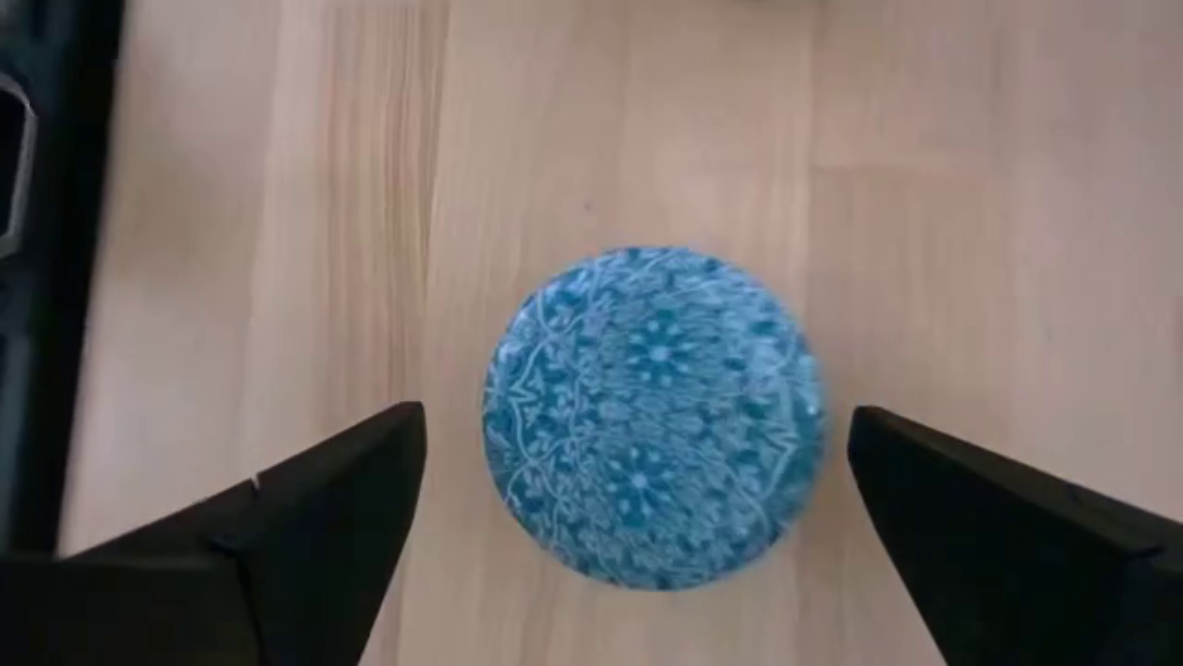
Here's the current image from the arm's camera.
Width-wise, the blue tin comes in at 2.3 inches.
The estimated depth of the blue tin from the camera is 4.1 inches.
